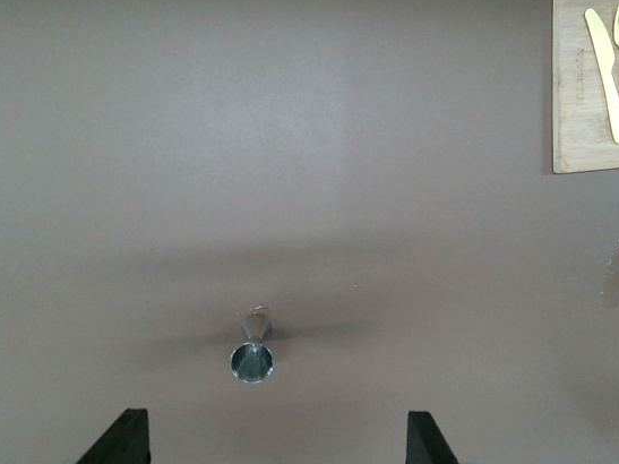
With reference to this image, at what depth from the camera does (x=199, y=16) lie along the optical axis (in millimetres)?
529

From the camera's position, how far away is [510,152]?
581 millimetres

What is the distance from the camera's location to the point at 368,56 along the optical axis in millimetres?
550

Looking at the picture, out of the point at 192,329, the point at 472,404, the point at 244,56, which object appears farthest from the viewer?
the point at 472,404

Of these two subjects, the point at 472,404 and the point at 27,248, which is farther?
the point at 472,404

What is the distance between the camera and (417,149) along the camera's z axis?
571mm

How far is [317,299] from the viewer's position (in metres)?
0.59

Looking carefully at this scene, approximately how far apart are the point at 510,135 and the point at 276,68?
1.031 feet

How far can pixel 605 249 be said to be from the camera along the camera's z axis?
2.007 ft

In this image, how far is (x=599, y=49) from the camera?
21.62 inches

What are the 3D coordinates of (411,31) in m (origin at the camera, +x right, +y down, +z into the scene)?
(0.126, -0.248, 0.550)

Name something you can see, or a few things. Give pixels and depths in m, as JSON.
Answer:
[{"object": "metal jigger", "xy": [251, 354], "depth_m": 0.484}, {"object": "wooden cutting board", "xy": [576, 134], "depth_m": 0.565}]

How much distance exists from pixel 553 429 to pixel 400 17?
62.8 centimetres

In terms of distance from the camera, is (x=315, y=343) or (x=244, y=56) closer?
(x=244, y=56)

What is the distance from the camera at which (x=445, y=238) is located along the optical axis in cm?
59.1

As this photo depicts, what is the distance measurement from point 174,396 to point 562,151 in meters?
0.61

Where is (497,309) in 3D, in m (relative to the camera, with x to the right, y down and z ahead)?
(0.265, 0.109, 0.613)

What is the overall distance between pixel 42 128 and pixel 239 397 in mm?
428
